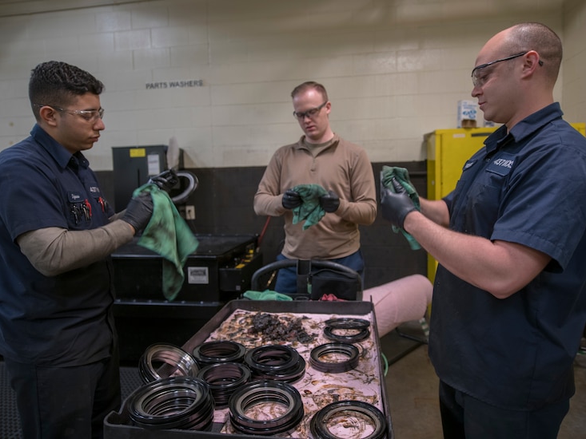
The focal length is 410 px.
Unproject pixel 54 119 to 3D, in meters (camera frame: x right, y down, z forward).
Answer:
(-0.84, -0.35, 1.43)

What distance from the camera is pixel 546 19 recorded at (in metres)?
3.34

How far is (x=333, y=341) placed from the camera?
141 cm

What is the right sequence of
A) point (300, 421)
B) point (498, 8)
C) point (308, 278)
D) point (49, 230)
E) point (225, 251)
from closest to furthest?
1. point (300, 421)
2. point (49, 230)
3. point (308, 278)
4. point (225, 251)
5. point (498, 8)

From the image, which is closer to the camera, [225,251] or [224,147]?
[225,251]

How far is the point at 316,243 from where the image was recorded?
2312mm

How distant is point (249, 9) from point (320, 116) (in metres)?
1.96

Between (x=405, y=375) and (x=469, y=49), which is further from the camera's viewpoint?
(x=469, y=49)

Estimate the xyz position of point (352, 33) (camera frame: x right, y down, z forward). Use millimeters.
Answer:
(518, -1628, 3567)

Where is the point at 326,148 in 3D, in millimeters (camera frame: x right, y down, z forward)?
(197, -416, 2394)

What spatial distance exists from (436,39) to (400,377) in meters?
2.75

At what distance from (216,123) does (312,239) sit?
2020mm

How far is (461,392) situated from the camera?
120 cm

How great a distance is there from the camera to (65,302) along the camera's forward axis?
4.51 feet

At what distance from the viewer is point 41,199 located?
1.27 m

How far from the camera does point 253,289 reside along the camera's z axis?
2081mm

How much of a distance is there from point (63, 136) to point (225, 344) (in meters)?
0.93

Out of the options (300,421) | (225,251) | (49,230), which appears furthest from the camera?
(225,251)

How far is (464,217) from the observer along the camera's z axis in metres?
1.22

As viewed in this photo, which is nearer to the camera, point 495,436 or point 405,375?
point 495,436

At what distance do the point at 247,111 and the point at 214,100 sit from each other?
329 mm

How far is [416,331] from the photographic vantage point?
11.5 feet

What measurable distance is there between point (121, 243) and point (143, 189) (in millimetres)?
252
